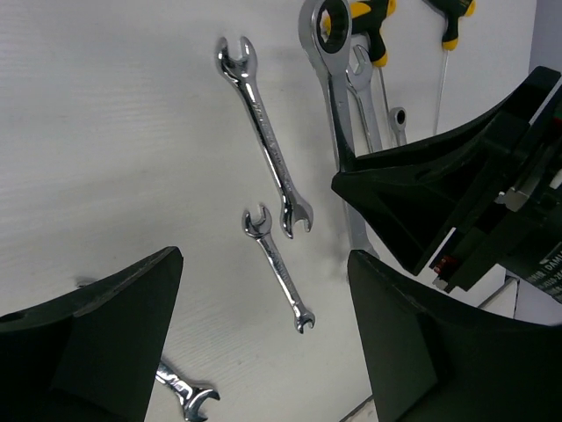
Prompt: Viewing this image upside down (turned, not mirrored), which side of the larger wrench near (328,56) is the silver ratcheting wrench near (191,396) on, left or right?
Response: Right.

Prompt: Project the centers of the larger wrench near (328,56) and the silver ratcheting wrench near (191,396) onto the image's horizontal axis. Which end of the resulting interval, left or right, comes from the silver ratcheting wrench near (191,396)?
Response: Left.

